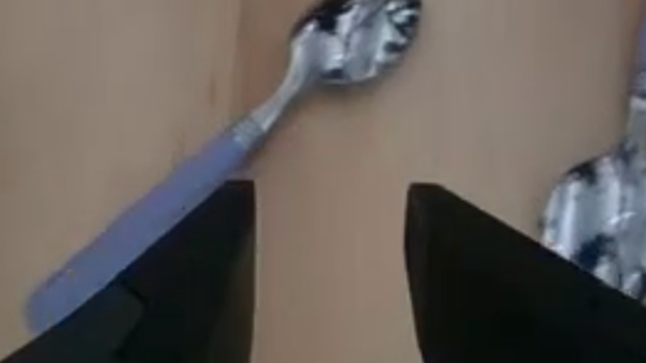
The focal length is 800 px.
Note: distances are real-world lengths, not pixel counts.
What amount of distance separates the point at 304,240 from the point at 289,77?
54 millimetres

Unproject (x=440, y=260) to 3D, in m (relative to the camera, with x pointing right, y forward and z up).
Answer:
(0.013, 0.092, -0.009)

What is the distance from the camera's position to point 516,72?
0.264 meters

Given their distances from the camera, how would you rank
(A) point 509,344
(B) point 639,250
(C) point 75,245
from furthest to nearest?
(C) point 75,245 > (B) point 639,250 > (A) point 509,344

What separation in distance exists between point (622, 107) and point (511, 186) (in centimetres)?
4.4

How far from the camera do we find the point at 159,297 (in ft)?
0.236

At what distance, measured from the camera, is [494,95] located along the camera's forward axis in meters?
0.263

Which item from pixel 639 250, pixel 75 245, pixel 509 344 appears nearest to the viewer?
pixel 509 344

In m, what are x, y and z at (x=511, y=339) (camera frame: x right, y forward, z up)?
(0.017, 0.076, -0.014)

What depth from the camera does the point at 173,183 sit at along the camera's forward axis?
0.257 m

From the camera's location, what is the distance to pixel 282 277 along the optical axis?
0.252 meters

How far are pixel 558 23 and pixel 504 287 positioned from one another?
211mm

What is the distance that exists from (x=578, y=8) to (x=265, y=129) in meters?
0.113

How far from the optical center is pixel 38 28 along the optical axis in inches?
11.27

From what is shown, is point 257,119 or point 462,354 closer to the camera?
point 462,354

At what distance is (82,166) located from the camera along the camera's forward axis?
26.9 cm

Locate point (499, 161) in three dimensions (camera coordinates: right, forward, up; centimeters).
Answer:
(5.5, 25.6, 0.7)

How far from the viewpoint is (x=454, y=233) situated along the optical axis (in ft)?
0.294

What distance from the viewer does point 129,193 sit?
26.4 cm

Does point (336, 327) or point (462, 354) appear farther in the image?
point (336, 327)

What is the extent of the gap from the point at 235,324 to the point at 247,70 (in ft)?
0.638

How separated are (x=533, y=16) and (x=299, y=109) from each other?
8.5 cm
